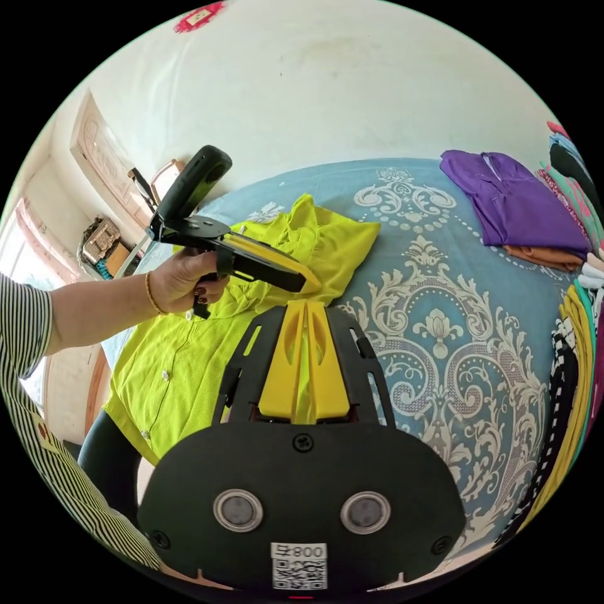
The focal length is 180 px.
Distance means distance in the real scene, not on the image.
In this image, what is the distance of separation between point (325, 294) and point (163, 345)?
48.1 cm

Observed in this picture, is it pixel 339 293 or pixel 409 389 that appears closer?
pixel 409 389

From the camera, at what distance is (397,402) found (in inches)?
7.65

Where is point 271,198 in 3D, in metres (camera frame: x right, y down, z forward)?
(-0.136, -0.467, 0.675)

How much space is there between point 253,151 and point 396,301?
1.079m

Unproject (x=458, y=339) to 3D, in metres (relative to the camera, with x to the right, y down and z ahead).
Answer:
(0.235, 0.050, 0.202)

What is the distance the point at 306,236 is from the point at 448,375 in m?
0.394

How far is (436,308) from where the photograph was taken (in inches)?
9.37

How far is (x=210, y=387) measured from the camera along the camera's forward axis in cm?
28.8

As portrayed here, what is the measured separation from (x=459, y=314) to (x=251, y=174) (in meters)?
1.199

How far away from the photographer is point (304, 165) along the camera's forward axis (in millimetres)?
765

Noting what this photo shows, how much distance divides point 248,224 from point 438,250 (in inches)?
23.05

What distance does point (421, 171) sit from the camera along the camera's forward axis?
47.3 centimetres

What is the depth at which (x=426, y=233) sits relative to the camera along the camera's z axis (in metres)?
0.321

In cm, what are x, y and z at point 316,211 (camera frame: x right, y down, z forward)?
(3.9, -26.5, 44.9)

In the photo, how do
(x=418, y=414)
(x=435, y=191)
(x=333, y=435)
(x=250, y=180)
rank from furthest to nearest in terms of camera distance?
1. (x=250, y=180)
2. (x=435, y=191)
3. (x=418, y=414)
4. (x=333, y=435)

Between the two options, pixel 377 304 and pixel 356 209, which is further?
pixel 356 209

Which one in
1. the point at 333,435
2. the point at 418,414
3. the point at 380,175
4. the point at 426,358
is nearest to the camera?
the point at 333,435

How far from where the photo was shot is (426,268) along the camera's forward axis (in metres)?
0.279

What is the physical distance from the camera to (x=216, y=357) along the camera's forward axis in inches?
12.77

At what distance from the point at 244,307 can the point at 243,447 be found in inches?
13.37

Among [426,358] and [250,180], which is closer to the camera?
[426,358]

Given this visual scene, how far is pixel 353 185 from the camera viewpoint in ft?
1.725
